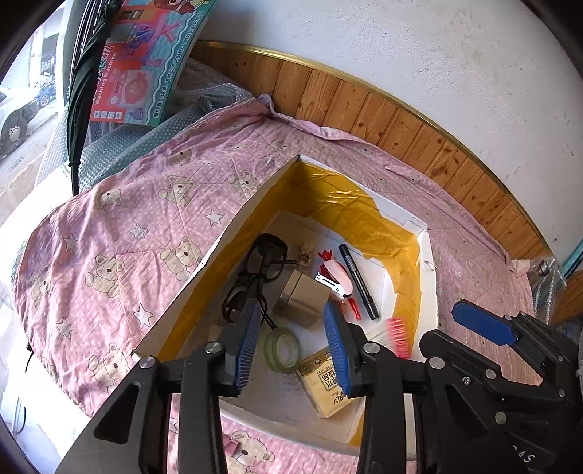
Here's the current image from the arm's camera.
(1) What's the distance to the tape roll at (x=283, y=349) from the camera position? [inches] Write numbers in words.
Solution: ten inches
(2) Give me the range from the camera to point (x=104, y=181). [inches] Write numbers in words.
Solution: eleven inches
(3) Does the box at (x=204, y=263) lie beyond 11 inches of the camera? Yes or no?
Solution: no
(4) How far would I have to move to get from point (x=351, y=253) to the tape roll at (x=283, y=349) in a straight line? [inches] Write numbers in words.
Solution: eight inches
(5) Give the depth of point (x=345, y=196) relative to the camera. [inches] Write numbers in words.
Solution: thirteen inches
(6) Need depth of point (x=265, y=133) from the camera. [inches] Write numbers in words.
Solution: twenty-one inches
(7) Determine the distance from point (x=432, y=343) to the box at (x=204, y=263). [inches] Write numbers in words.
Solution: six inches
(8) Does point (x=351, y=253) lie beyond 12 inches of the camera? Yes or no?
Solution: yes
